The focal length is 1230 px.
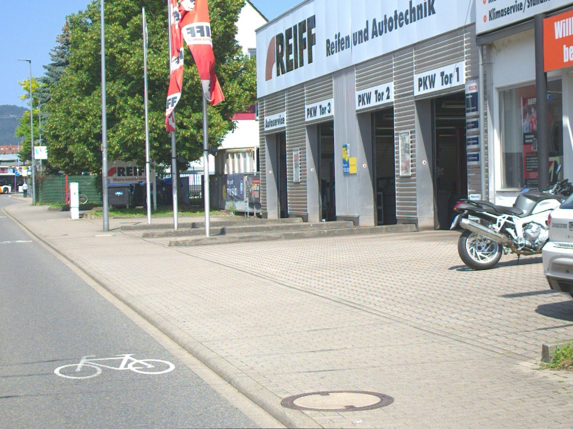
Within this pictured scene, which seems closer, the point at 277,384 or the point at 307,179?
the point at 277,384

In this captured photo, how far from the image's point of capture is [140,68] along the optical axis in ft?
161

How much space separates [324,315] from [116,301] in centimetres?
368

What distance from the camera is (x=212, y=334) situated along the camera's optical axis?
1191cm

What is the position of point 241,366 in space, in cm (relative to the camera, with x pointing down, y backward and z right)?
(121, -982, -36)

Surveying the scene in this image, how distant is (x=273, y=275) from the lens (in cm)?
1845

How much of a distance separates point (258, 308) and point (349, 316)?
1.33m

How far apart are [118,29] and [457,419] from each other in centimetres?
4362

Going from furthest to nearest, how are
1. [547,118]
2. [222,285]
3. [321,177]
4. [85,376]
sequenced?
[321,177] → [547,118] → [222,285] → [85,376]

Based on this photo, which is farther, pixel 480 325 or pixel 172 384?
pixel 480 325

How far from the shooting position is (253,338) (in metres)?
11.5

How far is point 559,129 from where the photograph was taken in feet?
69.4

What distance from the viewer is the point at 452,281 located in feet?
51.4

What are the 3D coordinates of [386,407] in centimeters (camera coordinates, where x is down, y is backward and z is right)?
(125, -803, 66)

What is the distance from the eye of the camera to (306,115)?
3881cm

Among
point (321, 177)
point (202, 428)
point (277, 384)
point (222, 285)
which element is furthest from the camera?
point (321, 177)

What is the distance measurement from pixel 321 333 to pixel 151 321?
2.56m

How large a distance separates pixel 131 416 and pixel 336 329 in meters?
4.11

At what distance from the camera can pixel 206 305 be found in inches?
569

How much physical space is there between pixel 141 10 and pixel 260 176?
898 centimetres

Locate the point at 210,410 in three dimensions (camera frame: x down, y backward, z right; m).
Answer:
(1.31, -8.24, -0.51)

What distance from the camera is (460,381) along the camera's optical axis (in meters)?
8.82

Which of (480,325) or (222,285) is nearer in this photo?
(480,325)
